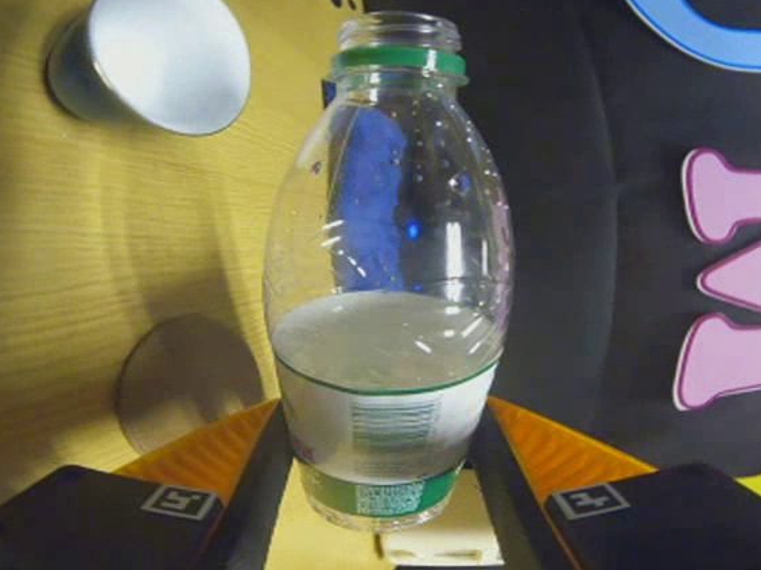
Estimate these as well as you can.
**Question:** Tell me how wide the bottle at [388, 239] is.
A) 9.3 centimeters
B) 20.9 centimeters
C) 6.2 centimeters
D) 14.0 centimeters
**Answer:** C) 6.2 centimeters

